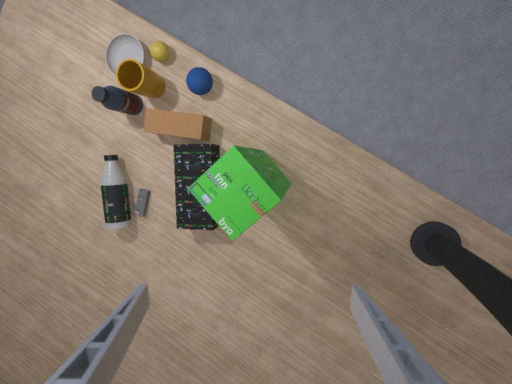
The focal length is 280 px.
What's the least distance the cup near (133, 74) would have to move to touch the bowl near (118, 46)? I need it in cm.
0.7 centimetres
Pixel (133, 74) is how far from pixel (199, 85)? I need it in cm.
15.3 centimetres
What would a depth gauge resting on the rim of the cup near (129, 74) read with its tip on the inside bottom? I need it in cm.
9.3 centimetres
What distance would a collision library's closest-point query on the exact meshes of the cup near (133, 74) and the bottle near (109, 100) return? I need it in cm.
1.4 centimetres
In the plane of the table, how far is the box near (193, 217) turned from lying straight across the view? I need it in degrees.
90°
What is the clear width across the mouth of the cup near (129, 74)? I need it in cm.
5.4 centimetres
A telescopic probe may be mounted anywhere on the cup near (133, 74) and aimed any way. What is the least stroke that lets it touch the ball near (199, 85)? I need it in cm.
6.3 centimetres
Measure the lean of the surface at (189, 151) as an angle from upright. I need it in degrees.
90°
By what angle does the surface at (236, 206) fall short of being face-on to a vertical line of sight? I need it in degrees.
0°
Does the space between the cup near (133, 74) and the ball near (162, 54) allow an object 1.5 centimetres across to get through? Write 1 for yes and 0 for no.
1
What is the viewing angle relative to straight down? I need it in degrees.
12°
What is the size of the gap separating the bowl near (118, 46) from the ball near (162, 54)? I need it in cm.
1.6 centimetres
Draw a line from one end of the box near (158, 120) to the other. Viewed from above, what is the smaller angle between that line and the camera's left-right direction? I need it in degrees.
8°
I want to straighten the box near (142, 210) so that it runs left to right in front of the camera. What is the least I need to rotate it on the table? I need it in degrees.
75°
